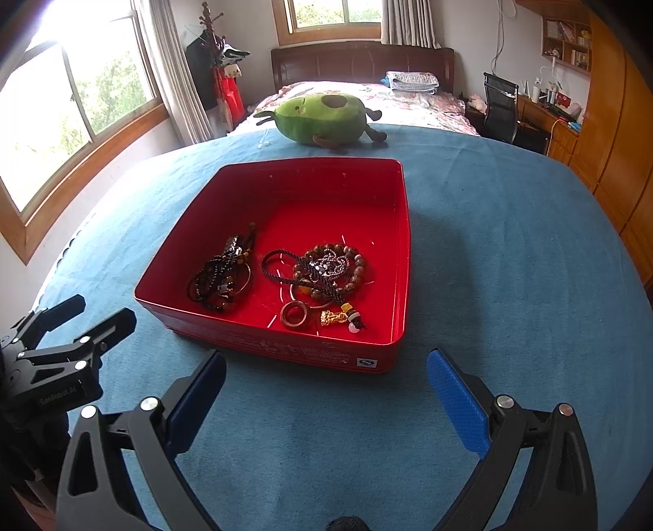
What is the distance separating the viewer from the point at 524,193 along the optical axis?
324 mm

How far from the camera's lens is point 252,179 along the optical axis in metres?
0.331

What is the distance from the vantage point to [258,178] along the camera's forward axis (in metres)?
0.329

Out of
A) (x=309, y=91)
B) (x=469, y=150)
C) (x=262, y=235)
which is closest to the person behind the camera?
(x=262, y=235)

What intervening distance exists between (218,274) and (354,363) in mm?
175

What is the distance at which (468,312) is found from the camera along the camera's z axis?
0.222m

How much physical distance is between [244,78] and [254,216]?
263.5cm

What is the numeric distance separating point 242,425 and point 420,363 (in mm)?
166

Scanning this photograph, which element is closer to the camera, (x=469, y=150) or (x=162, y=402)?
(x=162, y=402)

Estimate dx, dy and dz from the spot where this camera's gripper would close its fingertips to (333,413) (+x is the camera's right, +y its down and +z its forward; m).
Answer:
(0.005, 0.074, 0.056)

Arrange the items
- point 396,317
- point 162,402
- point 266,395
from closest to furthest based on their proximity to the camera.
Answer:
point 162,402 < point 266,395 < point 396,317

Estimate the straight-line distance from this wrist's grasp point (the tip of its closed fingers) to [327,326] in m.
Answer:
0.103

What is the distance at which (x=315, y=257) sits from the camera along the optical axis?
0.908 feet

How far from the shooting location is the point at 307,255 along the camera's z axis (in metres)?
0.276

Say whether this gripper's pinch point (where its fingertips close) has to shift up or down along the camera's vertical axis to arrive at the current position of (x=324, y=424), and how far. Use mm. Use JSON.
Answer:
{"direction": "down", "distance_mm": 82}

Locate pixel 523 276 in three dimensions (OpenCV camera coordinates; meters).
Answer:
(0.239, -0.002, 0.234)

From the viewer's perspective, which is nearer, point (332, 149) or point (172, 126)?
point (332, 149)

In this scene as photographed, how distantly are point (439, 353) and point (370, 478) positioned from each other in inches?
5.25

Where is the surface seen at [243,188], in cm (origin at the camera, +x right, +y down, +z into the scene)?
(-12.3, -13.4, 34.4)

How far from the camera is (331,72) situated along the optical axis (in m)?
1.845

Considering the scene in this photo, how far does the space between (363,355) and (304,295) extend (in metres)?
0.108

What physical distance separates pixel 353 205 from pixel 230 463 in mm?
332

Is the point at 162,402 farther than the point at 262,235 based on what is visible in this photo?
No

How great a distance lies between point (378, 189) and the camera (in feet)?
1.010

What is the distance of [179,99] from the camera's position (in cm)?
126.4

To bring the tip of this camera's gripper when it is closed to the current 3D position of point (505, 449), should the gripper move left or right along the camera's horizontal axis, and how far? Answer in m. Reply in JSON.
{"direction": "right", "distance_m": 0.047}

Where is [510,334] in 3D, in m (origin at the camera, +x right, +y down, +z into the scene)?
(0.187, 0.056, 0.200)
